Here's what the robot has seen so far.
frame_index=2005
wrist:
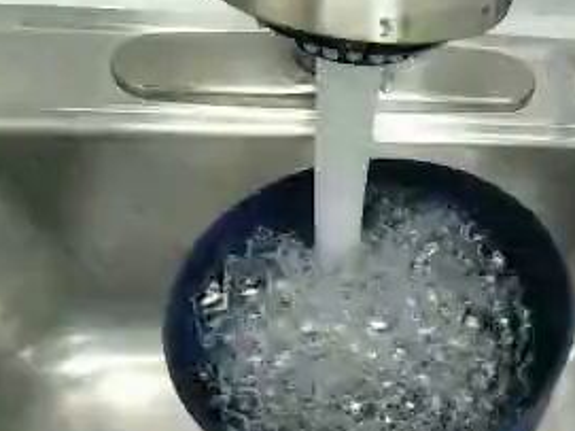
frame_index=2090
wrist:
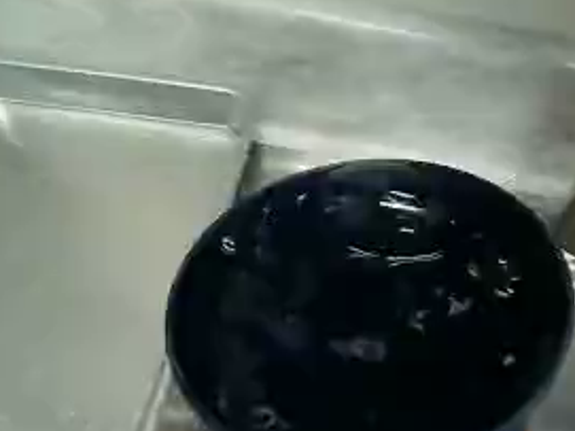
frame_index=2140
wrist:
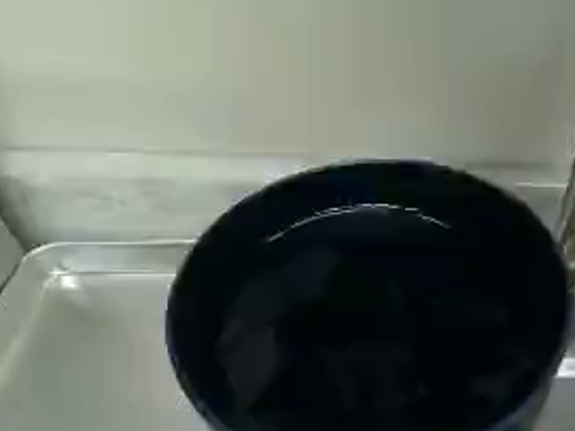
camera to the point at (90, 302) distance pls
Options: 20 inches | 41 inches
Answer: 20 inches
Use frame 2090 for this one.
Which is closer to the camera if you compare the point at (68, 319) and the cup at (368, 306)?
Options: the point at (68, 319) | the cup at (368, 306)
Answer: the cup at (368, 306)
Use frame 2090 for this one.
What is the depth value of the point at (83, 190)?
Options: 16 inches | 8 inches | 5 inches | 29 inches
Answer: 16 inches
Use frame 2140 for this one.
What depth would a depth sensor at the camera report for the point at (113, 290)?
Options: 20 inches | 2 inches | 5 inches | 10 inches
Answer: 20 inches
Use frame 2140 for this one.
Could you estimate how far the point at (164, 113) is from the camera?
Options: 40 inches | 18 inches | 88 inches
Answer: 18 inches
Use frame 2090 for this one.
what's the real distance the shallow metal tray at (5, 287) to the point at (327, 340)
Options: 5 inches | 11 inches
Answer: 11 inches
